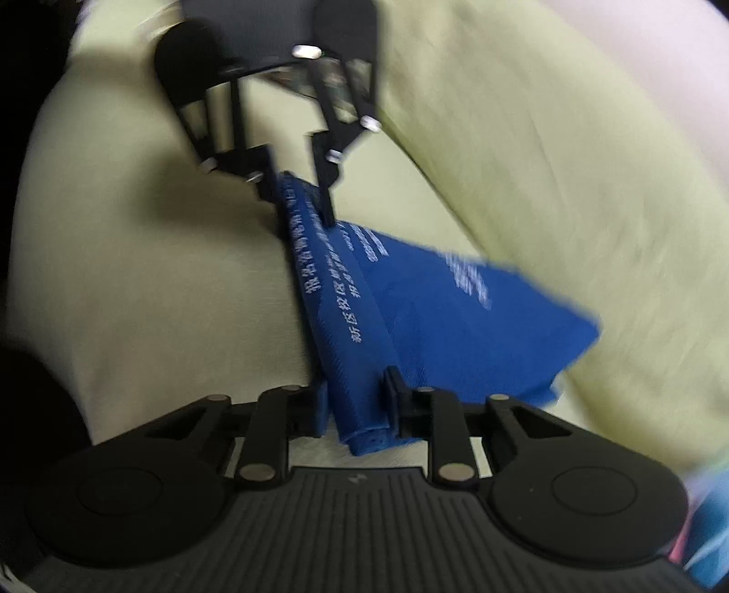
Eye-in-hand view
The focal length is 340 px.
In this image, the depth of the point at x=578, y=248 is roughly 40 cm.
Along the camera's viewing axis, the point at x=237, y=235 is 17 cm out.
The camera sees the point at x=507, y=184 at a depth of 46 cm.
